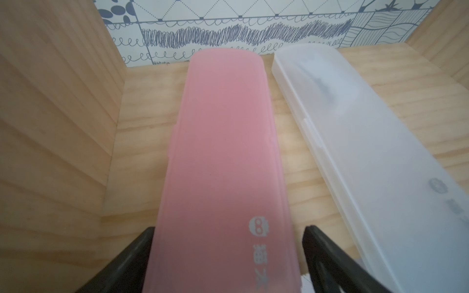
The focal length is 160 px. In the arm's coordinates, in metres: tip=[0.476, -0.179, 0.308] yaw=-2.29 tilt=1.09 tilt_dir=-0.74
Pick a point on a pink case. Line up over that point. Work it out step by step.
Pink case: pixel (223, 182)
Spot straight below the gripper: (231, 235)
Offset right in the picture ~ -0.005 m
Offset up in the picture ~ 0.024 m
Picture right, in the arm's axes = (cos(yaw), sin(yaw)) = (cos(-2.29), sin(-2.29)) = (-0.659, -0.752)
Picture up, in the arm's axes = (-sin(yaw), cos(yaw)) = (0.752, -0.659)
Move = offset right * picture right + offset up * picture up = -0.005 * (-0.659, -0.752) + 0.024 * (0.752, -0.659) = (0.021, -0.012) m
Goal = tip + move = (0.476, -0.179) + (0.021, -0.012) = (0.497, -0.191) m
Length of the move = sqrt(0.021**2 + (-0.012)**2) = 0.024 m
Lined up already (within 0.02 m)? 0.024 >= 0.02, so no
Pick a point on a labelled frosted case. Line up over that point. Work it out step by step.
Labelled frosted case: pixel (403, 204)
Spot straight below the gripper: (231, 235)
Offset right in the picture ~ 0.101 m
Offset up in the picture ~ 0.014 m
Picture right, in the arm's axes = (cos(yaw), sin(yaw)) = (cos(-2.29), sin(-2.29)) = (-0.659, -0.752)
Picture up, in the arm's axes = (-sin(yaw), cos(yaw)) = (0.752, -0.659)
Move = offset right * picture right + offset up * picture up = 0.101 * (-0.659, -0.752) + 0.014 * (0.752, -0.659) = (-0.056, -0.085) m
Goal = tip + move = (0.476, -0.179) + (-0.056, -0.085) = (0.420, -0.264) m
Length of the move = sqrt((-0.056)**2 + (-0.085)**2) = 0.102 m
Lined up already (within 0.02 m)? 0.102 >= 0.02, so no
